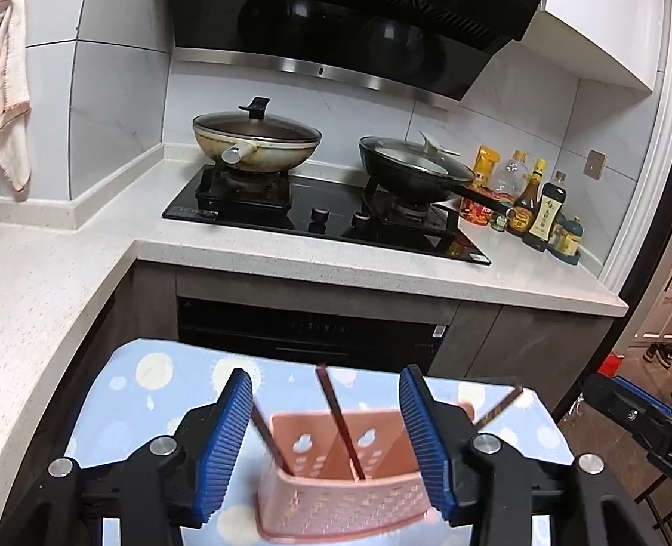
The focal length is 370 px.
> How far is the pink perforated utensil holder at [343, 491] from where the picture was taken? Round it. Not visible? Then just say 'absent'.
Approx. 9 inches.
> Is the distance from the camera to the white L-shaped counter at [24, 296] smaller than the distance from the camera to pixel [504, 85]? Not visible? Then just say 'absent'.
Yes.
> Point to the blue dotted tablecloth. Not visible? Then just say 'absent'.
[144, 404]
